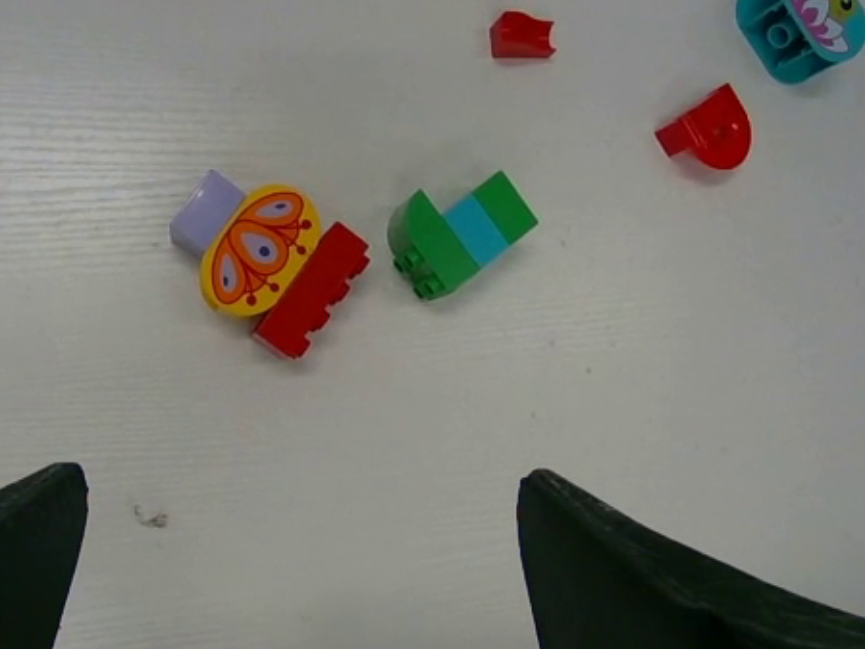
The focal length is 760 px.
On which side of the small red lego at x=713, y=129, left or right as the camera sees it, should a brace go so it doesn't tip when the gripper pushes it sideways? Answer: right
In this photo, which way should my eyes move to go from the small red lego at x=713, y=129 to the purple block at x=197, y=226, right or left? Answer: left
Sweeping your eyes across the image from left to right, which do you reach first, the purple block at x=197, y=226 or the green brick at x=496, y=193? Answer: the purple block
